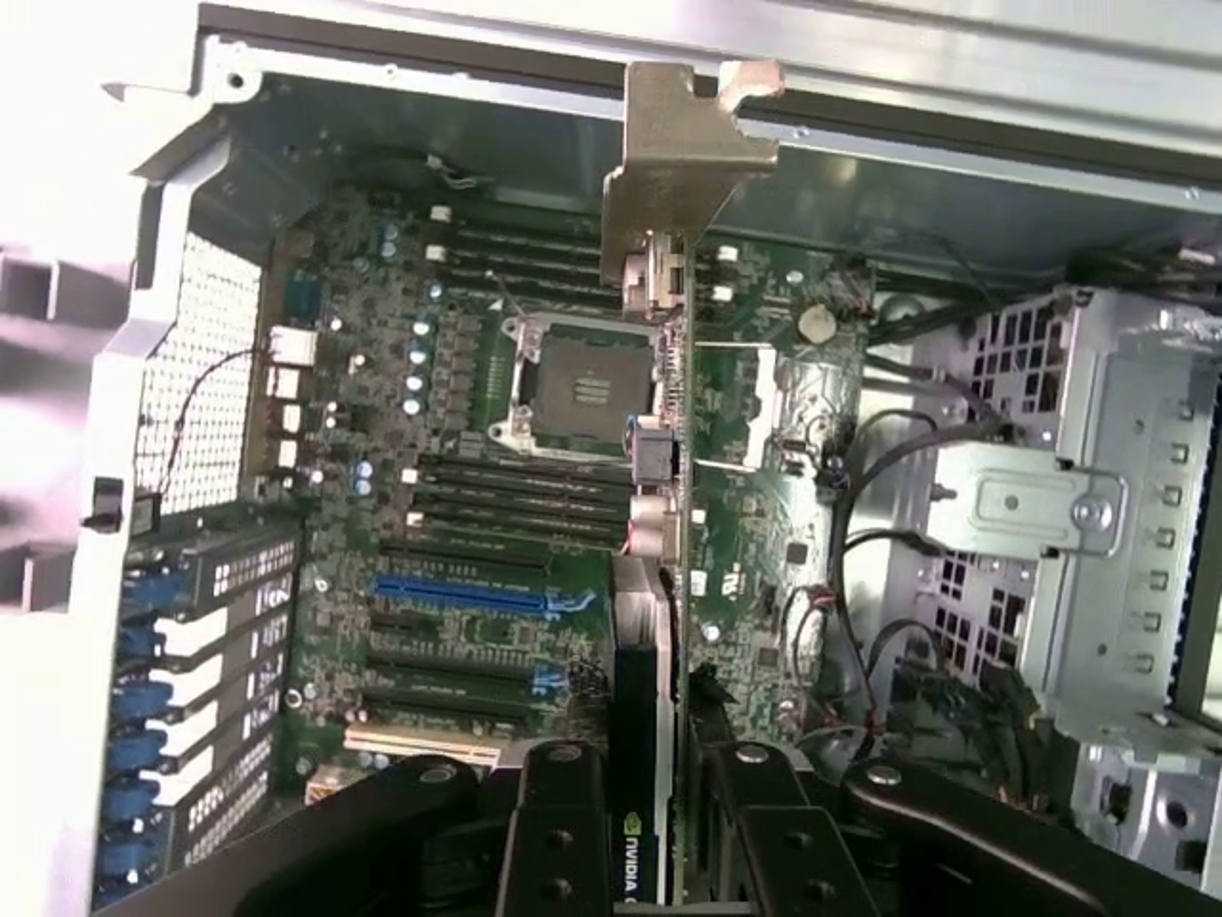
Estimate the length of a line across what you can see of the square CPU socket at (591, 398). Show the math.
Physical span ≈ 4.7 cm
Edge pixels: (587, 436), (597, 347)
Span in pixels = √((597 − 587)² + (436 − 347)²) = 90 px
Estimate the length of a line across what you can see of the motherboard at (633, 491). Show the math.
Physical span ≈ 28.7 cm
Edge pixels: (279, 483), (825, 496)
Span in pixels = √((825 − 279)² + (496 − 483)²) = 546 px
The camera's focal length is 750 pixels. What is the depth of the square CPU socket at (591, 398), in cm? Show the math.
Depth = focal length × physical span / span in pixels = 750 × 4.7 / 90 = 39.2 cm
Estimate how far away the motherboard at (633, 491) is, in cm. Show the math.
Depth = focal length × physical span / span in pixels = 750 × 28.7 / 546 = 39.4 cm
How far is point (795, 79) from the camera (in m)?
0.408
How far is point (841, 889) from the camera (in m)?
0.073
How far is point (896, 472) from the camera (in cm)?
41.2
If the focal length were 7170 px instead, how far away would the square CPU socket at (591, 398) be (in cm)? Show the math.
Depth = focal length × physical span / span in pixels = 7170 × 4.7 / 90 = 374.4 cm
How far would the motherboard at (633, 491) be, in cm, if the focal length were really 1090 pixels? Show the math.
Depth = focal length × physical span / span in pixels = 1090 × 28.7 / 546 = 57.3 cm
